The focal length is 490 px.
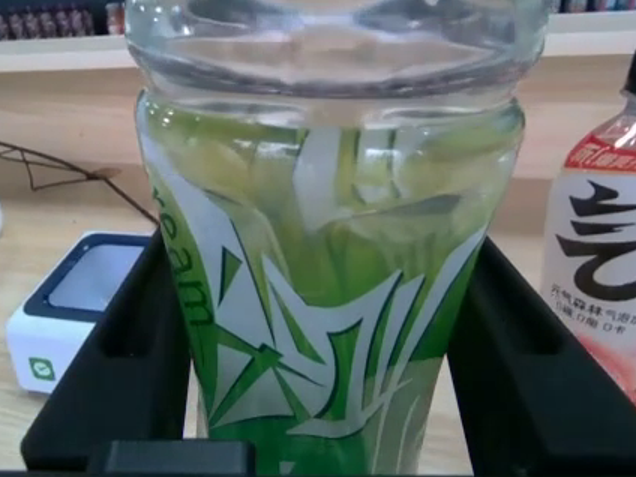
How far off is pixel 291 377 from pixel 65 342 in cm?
26.9

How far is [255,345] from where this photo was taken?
84 millimetres

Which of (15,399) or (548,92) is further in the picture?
(548,92)

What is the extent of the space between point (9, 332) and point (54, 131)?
48.5 cm

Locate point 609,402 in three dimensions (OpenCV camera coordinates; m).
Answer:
(0.042, 0.024, 0.075)

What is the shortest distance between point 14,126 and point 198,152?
31.04 inches

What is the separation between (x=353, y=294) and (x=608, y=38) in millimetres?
455

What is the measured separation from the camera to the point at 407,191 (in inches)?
2.92

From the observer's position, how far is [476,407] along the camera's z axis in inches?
3.63

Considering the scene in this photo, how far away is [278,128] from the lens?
0.232 feet

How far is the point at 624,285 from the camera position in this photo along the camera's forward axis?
0.682ft

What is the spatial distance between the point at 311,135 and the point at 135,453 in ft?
0.158

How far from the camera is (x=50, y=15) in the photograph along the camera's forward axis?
1921 millimetres

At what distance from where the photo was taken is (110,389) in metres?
0.073

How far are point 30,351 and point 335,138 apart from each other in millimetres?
319

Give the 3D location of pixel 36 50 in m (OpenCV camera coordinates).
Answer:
(-0.341, -0.229, 0.563)

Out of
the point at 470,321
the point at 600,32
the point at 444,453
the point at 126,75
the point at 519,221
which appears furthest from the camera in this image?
the point at 126,75

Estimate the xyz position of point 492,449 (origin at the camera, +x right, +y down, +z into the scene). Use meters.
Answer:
(0.029, 0.035, 0.084)

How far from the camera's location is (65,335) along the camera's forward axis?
30.0 centimetres

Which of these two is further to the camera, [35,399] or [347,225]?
[35,399]

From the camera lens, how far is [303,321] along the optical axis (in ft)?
0.263

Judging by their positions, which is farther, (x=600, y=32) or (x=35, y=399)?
(x=600, y=32)

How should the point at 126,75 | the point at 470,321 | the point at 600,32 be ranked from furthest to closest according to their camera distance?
the point at 126,75
the point at 600,32
the point at 470,321
